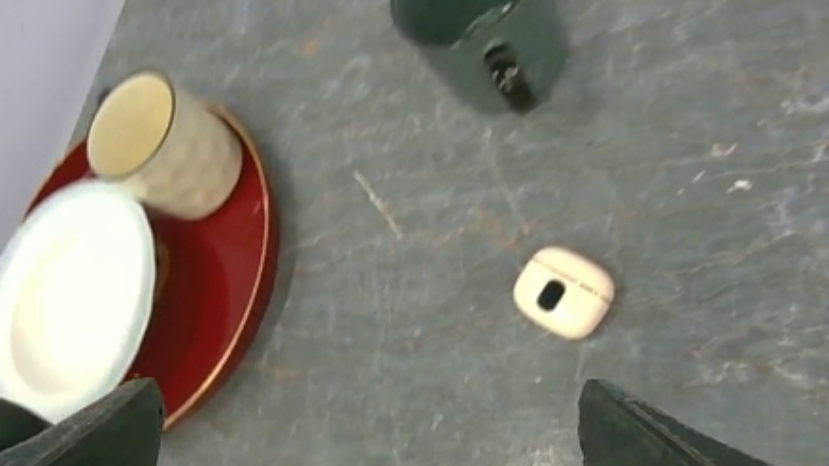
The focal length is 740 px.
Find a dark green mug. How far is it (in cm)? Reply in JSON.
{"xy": [476, 0], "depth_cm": 47.9}
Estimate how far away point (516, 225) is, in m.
0.463
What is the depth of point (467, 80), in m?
0.452
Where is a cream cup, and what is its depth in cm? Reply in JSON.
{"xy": [165, 146], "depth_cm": 51.2}
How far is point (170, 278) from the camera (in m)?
0.585
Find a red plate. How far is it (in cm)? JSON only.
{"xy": [227, 282], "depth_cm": 56.1}
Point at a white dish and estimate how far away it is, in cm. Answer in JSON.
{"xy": [67, 297], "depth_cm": 62.3}
